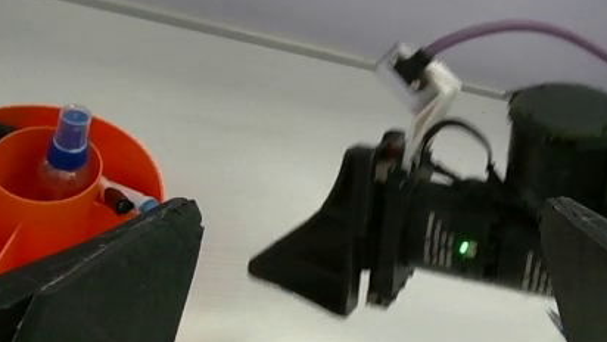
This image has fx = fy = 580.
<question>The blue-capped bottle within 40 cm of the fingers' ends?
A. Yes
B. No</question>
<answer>A</answer>
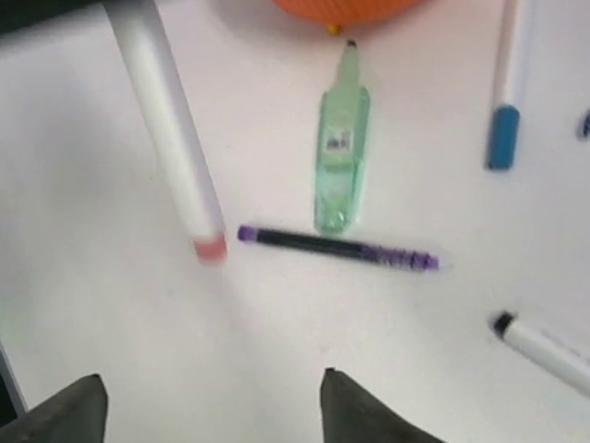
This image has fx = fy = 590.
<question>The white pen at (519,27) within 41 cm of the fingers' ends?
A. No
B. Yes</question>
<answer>B</answer>
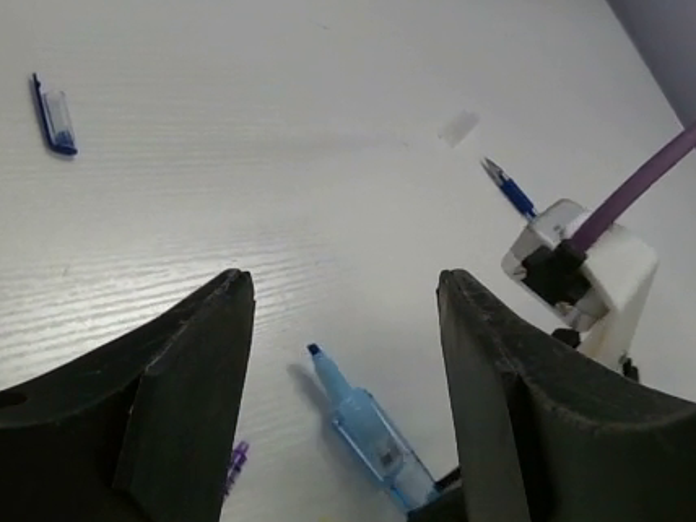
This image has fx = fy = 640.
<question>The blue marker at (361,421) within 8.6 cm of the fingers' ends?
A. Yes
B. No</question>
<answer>B</answer>
